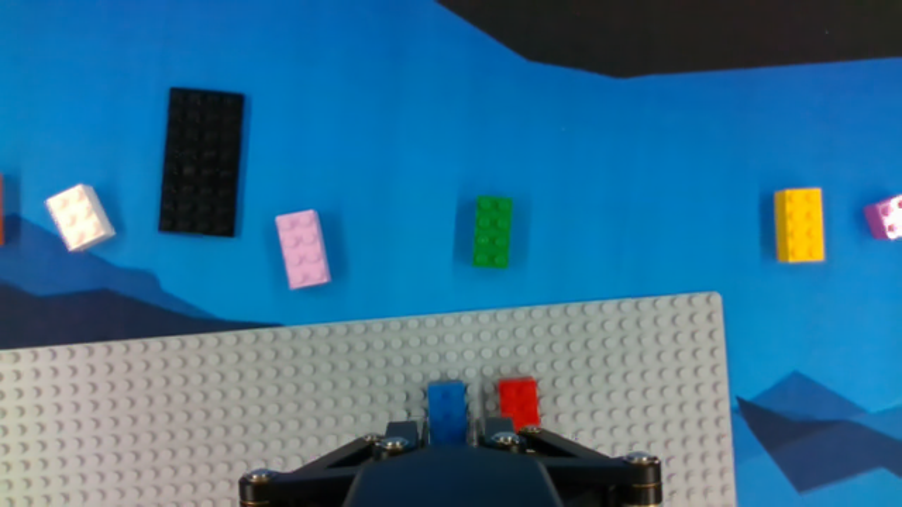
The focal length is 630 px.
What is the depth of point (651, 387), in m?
0.286
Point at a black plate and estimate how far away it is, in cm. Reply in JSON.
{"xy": [202, 141], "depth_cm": 27.9}
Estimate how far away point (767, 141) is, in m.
0.289
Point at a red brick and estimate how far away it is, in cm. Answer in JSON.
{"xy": [517, 402], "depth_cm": 27.6}
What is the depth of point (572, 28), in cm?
28.6
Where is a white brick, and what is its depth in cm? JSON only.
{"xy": [79, 218], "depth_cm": 27.1}
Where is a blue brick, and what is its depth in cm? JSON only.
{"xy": [450, 403], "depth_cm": 27.3}
